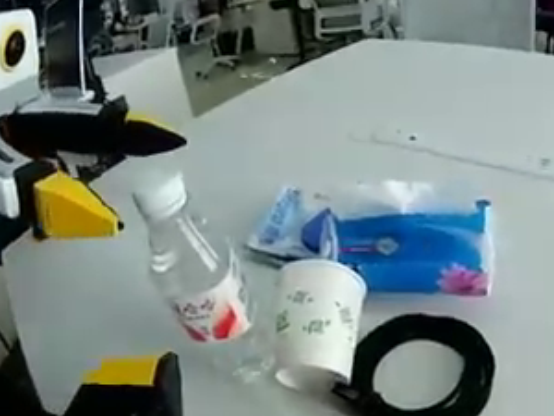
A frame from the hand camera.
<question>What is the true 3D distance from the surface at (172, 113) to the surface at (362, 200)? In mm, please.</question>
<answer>2296 millimeters</answer>
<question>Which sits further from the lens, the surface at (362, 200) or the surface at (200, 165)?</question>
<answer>The surface at (200, 165)</answer>
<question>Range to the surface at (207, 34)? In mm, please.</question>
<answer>4610 millimeters</answer>
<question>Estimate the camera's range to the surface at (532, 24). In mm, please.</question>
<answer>937 millimeters</answer>
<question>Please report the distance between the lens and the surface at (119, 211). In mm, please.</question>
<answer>606 millimeters</answer>
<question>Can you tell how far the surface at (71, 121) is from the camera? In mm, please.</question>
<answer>261 millimeters</answer>
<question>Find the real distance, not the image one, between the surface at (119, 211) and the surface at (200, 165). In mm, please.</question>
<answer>162 millimeters</answer>
